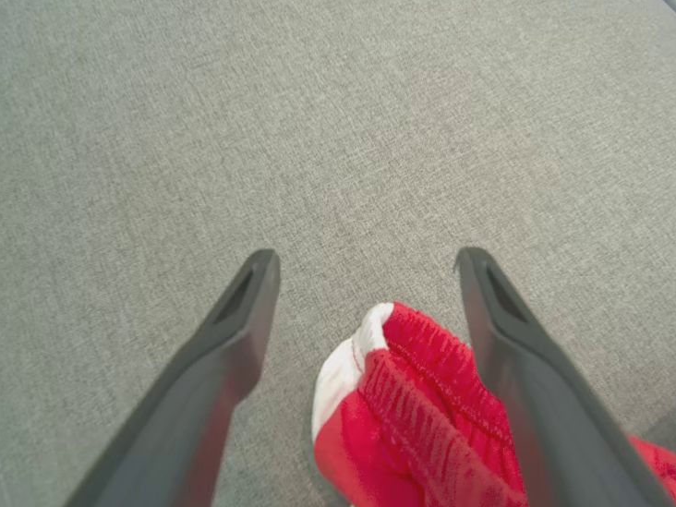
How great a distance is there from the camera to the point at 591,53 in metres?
0.235

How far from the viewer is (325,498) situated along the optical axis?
5.80 inches

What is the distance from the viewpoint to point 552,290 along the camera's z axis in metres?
0.174

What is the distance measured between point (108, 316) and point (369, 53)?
0.158 metres

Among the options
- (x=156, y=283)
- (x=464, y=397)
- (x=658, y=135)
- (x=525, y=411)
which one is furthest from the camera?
(x=658, y=135)

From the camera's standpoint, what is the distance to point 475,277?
0.092 metres

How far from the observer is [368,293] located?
0.167 metres

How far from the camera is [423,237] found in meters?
0.176

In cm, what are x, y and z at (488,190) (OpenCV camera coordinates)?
(6.3, -2.6, 18.7)

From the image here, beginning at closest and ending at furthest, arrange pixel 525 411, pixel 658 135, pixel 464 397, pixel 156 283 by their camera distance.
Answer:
1. pixel 525 411
2. pixel 464 397
3. pixel 156 283
4. pixel 658 135

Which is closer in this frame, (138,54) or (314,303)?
(314,303)

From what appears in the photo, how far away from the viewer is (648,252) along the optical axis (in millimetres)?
187

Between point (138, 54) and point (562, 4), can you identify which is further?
point (562, 4)

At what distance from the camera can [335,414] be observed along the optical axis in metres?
0.135

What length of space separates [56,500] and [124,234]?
3.61 inches

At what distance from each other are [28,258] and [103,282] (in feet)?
0.116

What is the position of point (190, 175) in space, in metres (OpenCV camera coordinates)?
(-0.058, -0.031, 0.182)

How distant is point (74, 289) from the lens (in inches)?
6.78

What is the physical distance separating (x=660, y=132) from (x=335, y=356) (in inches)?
7.93

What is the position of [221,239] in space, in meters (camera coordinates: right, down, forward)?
(-0.044, -0.005, 0.174)

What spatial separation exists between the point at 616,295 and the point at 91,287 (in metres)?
0.200

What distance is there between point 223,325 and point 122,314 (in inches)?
4.04

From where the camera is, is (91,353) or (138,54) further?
(138,54)
